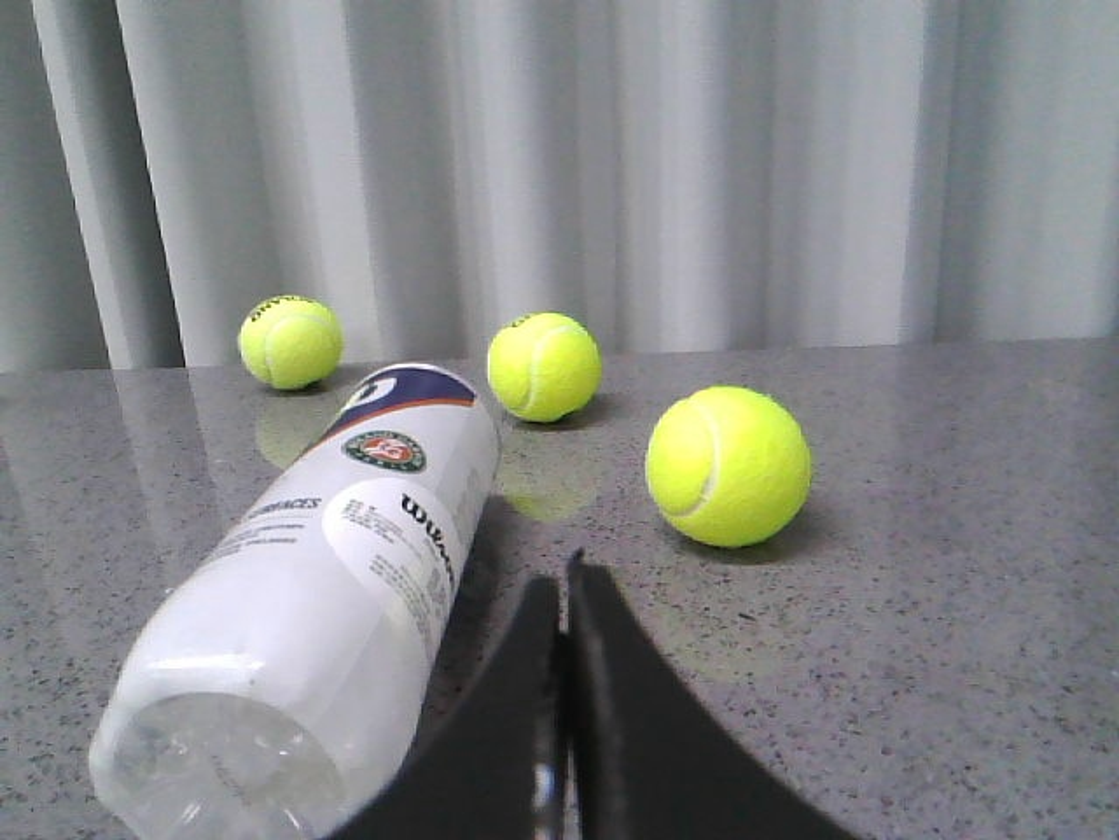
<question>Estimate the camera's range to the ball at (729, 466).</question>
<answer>Its depth is about 32.9 cm.</answer>
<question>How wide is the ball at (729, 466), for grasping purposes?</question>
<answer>Around 6.5 cm across.</answer>
